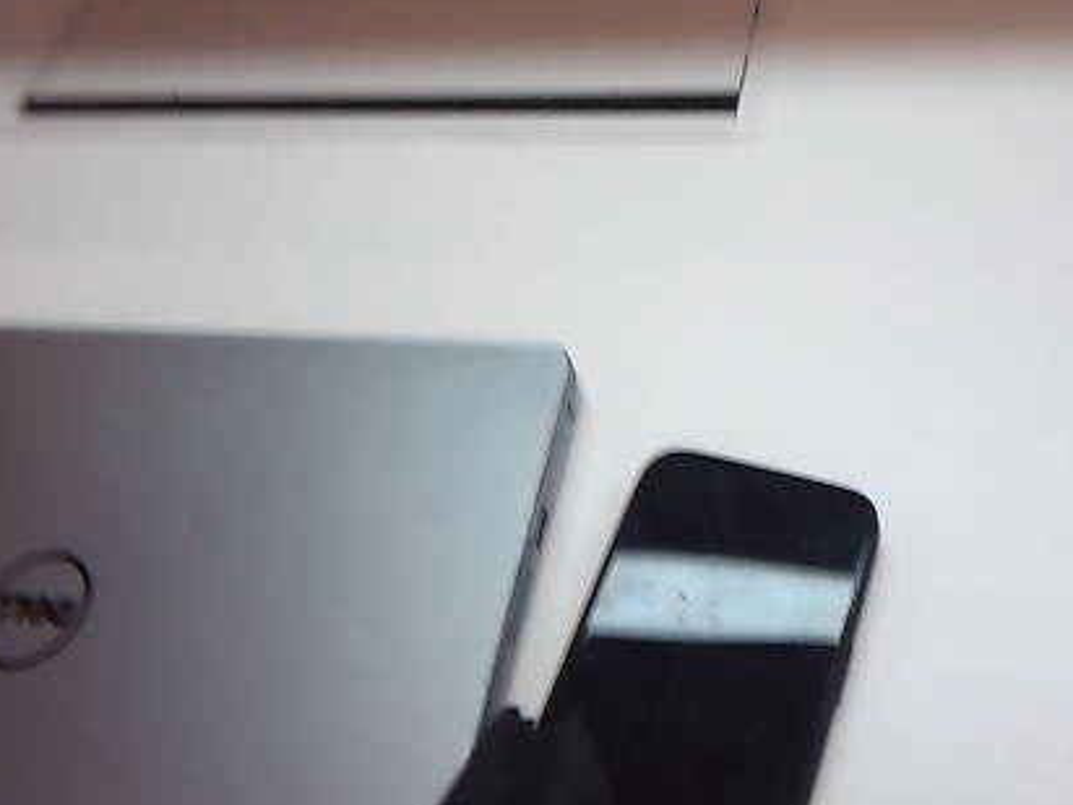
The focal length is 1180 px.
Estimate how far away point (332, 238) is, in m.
0.505
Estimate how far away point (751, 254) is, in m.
0.456
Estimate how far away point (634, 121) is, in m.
0.517
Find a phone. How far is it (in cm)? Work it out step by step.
Location: (701, 676)
Edge pixels: (567, 656), (826, 728)
Apparent size = √((826 - 567)² + (728 - 656)²) = 269 px
True size ≈ 7.8 cm
Distance = focal length × true size / apparent size = 1180 × 7.8 / 269 = 34.2 cm
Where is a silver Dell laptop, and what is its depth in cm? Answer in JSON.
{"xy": [162, 603], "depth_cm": 38.4}
